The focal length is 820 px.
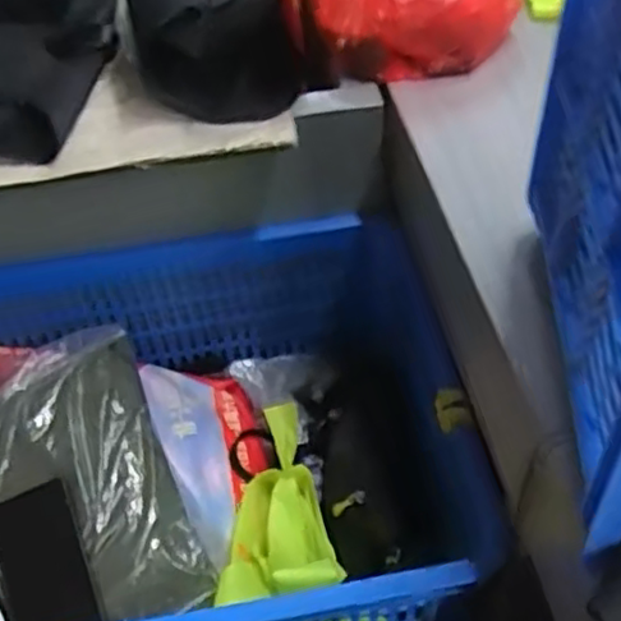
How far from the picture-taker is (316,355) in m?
1.00

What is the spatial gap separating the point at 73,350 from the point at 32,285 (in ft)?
0.26

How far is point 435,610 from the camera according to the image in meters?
0.69

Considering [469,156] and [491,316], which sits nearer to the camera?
[491,316]

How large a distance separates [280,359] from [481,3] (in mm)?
454

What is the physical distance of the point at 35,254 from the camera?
0.83 metres

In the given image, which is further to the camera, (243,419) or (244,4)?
(243,419)

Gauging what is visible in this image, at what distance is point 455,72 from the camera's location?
2.599 feet

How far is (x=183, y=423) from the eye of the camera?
88.9 centimetres

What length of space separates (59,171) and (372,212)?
31.4 centimetres

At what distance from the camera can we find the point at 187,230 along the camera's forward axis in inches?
33.62

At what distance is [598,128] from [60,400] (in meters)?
0.58

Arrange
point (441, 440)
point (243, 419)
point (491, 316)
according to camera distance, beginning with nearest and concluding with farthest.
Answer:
1. point (491, 316)
2. point (441, 440)
3. point (243, 419)

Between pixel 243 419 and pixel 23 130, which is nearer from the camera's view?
pixel 23 130

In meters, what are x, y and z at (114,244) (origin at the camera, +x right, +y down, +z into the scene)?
(-0.202, -0.067, 0.843)

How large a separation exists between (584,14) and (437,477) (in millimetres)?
431

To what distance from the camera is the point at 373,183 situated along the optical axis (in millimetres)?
830

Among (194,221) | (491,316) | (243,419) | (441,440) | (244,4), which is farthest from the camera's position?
(243,419)

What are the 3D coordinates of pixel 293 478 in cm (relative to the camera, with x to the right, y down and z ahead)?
(-1.8, 17.7, 85.4)

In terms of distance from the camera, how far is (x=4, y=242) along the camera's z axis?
79.3 centimetres

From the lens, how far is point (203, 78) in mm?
774

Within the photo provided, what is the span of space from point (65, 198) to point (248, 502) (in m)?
0.35

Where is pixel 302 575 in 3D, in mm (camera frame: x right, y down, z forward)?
(-7, 209, 637)
